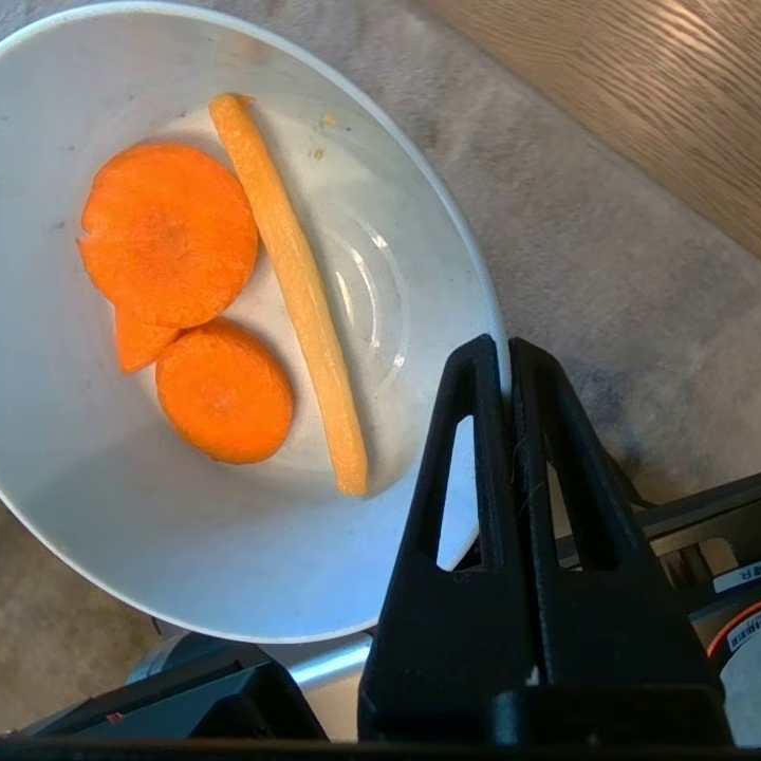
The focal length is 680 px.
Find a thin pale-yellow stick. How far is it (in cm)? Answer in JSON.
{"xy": [255, 167], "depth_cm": 13.7}
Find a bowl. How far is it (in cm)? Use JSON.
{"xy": [230, 548], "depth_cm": 15.6}
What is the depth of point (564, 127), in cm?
69.8
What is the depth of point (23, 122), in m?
0.125
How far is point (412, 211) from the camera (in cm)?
14.0
